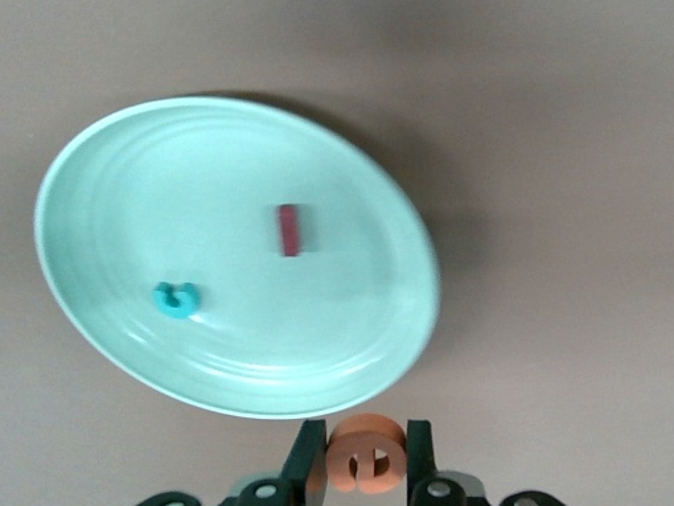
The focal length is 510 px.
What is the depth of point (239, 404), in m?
0.31
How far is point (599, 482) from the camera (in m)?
0.38
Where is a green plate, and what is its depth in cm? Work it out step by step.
Pixel: (194, 193)
Endpoints: (43, 179), (430, 334)
Size in pixels = √((430 − 43)² + (334 − 179)²) = 417 px
Physical size ≈ 19.4 cm
Distance from the camera = focal length × physical size ÷ size in pixels = 510 × 19.4 ÷ 417 = 23.7 cm
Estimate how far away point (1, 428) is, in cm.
36.9
